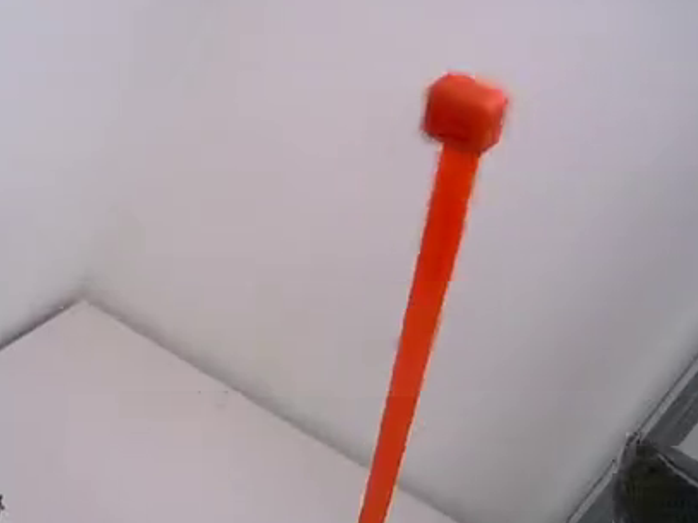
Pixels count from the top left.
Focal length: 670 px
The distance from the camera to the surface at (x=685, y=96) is 808 millimetres.
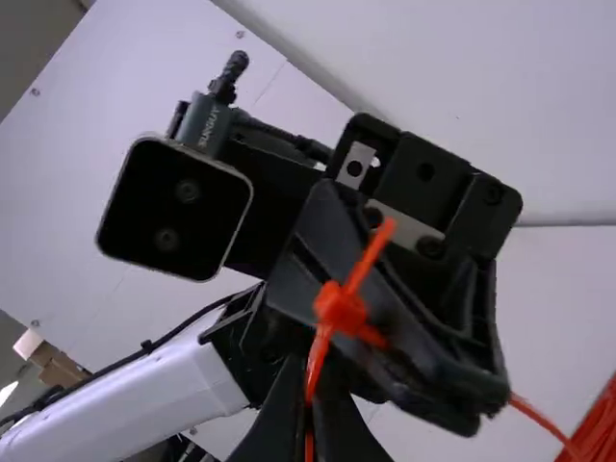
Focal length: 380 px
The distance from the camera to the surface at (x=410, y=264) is 120 millimetres.
